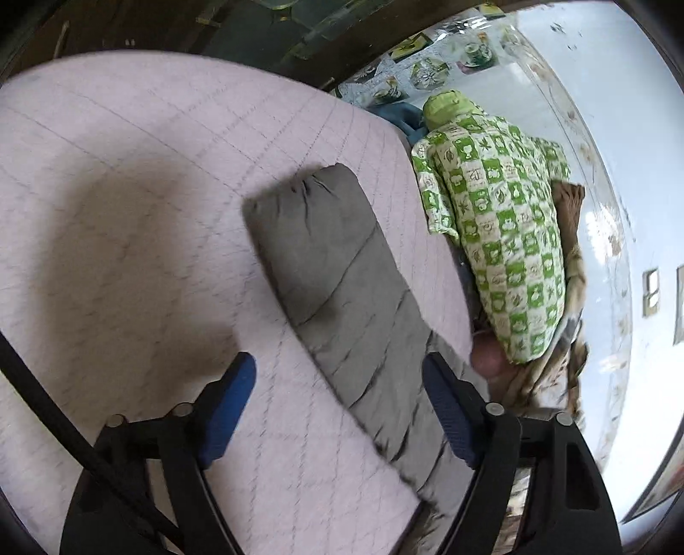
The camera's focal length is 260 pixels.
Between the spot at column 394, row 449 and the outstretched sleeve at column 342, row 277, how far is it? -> 15.8 cm
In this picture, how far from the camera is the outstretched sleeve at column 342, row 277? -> 18.3 cm
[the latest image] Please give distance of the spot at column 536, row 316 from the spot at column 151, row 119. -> 57.3 cm
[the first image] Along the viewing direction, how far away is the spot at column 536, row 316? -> 38.0 cm
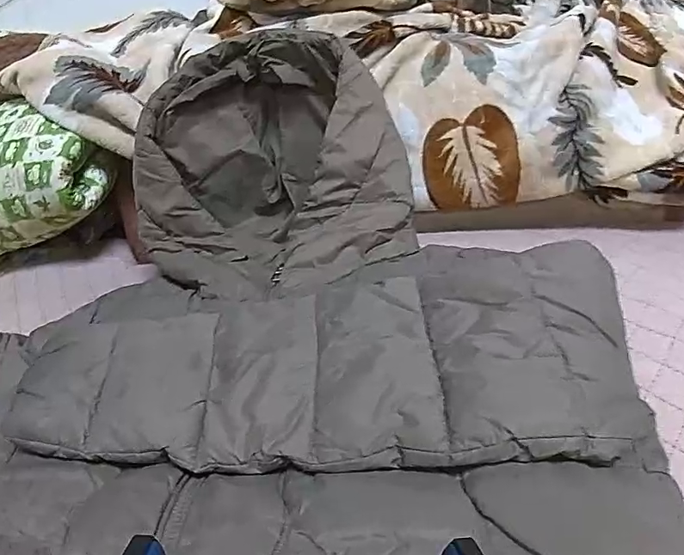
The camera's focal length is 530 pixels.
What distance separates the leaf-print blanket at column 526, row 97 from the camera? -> 53.4 cm
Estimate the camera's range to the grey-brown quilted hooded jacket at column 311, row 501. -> 24.3 cm
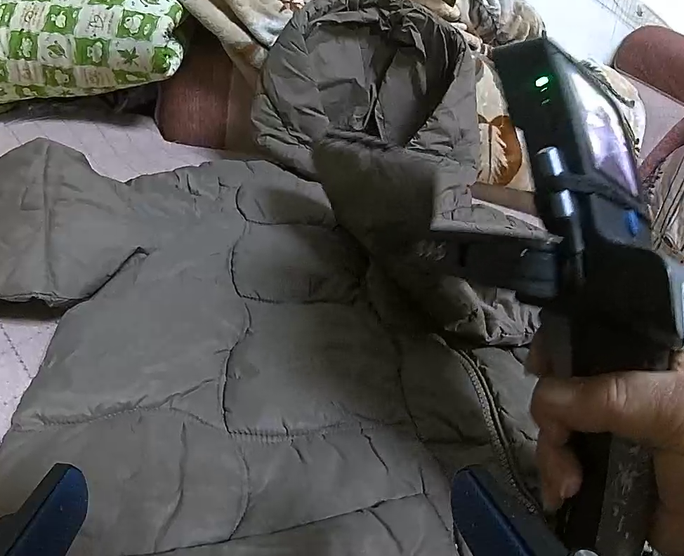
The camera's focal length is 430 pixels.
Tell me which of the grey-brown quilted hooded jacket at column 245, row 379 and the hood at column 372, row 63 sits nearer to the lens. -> The grey-brown quilted hooded jacket
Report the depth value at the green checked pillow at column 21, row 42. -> 35.4 cm
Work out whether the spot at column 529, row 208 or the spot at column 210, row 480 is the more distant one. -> The spot at column 529, row 208
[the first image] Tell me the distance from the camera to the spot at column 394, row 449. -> 19.5 cm
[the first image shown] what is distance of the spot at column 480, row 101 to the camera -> 58.2 cm
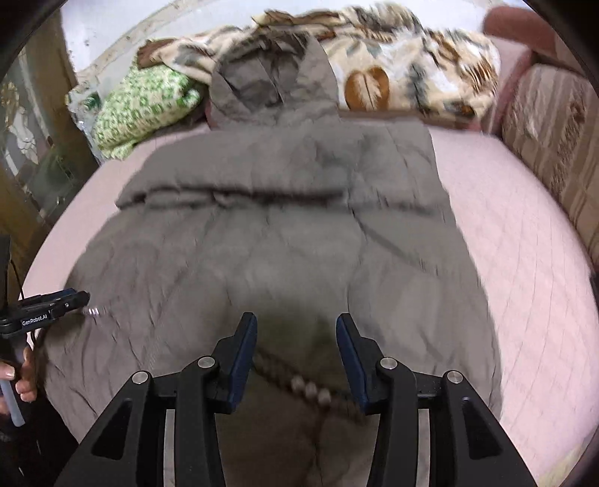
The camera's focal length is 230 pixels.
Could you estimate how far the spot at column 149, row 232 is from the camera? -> 24.6 cm
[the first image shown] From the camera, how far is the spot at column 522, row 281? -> 38.3 cm
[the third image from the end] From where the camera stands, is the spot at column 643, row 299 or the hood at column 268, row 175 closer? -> The spot at column 643, row 299
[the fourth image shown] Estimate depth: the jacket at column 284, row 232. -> 21.4 cm
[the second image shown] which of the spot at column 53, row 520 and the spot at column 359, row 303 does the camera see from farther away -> The spot at column 359, row 303
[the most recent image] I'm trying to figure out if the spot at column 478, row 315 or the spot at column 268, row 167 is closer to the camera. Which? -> The spot at column 478, row 315
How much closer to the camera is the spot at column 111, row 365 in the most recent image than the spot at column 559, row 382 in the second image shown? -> 12.2 cm
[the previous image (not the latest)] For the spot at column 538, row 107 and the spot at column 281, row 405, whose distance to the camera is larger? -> The spot at column 281, row 405
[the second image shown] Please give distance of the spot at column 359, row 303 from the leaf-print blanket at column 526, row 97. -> 33.7 cm
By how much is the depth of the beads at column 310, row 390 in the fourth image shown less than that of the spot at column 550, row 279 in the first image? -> 24.4 cm
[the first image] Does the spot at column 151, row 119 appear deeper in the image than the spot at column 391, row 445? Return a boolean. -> False
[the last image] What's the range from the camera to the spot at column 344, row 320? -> 10.6 cm
